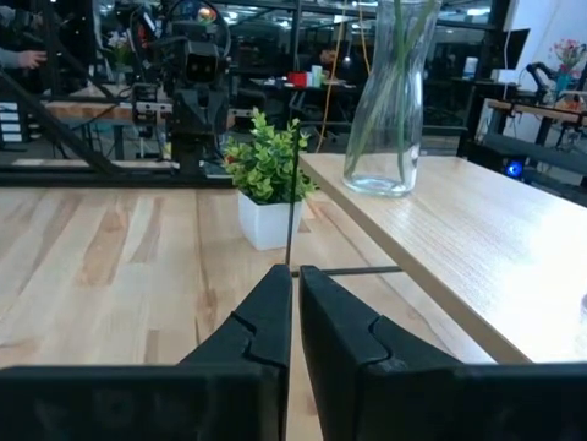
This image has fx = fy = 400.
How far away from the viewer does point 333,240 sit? About 0.57 m.
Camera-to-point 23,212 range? About 0.56 m.
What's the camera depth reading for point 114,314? About 0.37 m.
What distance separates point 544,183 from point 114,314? About 3.47 m.
